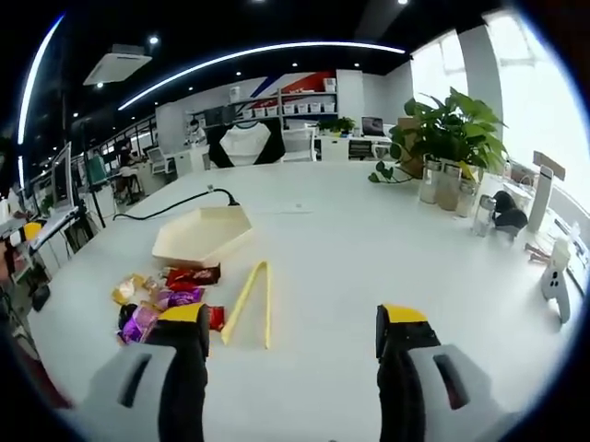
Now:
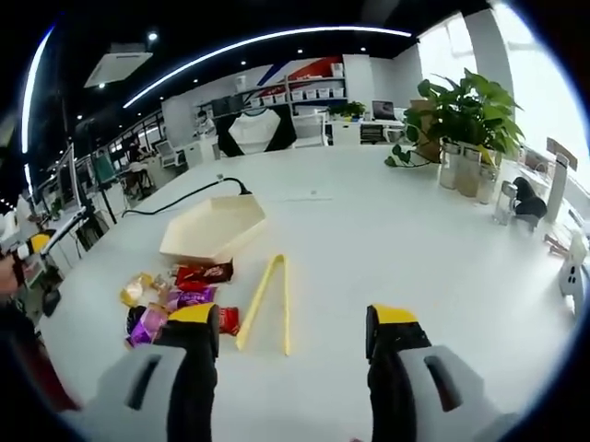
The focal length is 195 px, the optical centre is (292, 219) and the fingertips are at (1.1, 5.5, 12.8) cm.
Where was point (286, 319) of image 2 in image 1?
[267, 318]
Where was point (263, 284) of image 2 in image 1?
[247, 286]
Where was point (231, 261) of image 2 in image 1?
[219, 265]
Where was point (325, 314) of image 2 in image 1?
[305, 315]
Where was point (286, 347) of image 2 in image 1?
[266, 342]
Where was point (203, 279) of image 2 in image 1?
[192, 281]
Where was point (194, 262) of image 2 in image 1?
[184, 266]
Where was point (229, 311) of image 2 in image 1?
[215, 310]
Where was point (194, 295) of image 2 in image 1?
[183, 294]
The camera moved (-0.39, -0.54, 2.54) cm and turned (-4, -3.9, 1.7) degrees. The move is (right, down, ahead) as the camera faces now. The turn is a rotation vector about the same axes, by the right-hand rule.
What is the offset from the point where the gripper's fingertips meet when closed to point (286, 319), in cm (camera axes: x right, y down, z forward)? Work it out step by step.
Match in image 1: (267, 318)
Lens distortion: too large to triangulate
Depth ≈ 18.4 cm
Right of the camera ≈ -0.6 cm
Down from the camera ≈ 10.4 cm
From the fingertips = (right, down, depth) - fingertips = (-0.6, 10.4, 18.4) - (1.1, 5.5, 12.8) = (-1.7, 4.9, 5.6) cm
Between the fingers? no
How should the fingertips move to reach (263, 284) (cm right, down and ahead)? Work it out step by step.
Match in image 1: (247, 286)
Lens distortion: too large to triangulate
Depth ≈ 22.6 cm
Right of the camera ≈ -3.6 cm
Down from the camera ≈ 7.8 cm
From the fingertips = (right, down, depth) - fingertips = (-3.6, 7.8, 22.6) - (1.1, 5.5, 12.8) = (-4.7, 2.3, 9.8) cm
Between the fingers? no
